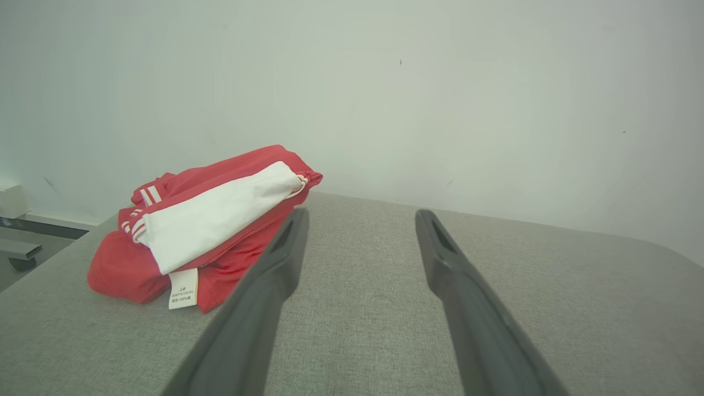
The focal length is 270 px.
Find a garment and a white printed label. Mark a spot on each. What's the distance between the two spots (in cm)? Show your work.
Garment: at (206, 216), depth: about 24.2 cm
White printed label: at (184, 278), depth: about 23.5 cm
Offset in the image plane: about 5.8 cm
Depth offset = 24.2 - 23.5 = 0.7 cm
Total distance = sqrt(offset in the image plane^2 + depth offset^2) = sqrt(5.8^2 + 0.7^2) = 5.8 cm
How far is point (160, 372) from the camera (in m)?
0.19
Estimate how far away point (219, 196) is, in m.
0.25
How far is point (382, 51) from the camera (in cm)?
55.4
